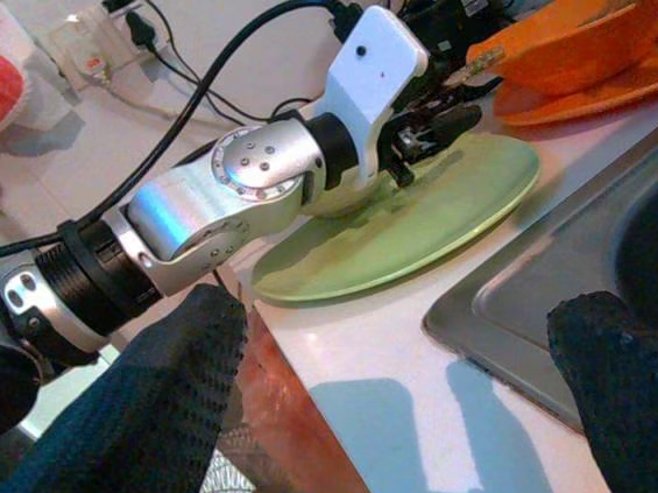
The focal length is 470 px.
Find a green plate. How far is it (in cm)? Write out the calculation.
Pixel: (478, 181)
Edges: (262, 296), (535, 151)
Apparent size = sqrt((535 - 262)^2 + (296 - 151)^2) = 309 px
Physical size: about 21.2 cm
Distance from the camera = focal length * physical size / apparent size = 470 * 21.2 / 309 = 32.2 cm
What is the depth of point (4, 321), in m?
0.232
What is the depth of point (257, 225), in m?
0.269
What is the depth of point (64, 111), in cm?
66.2
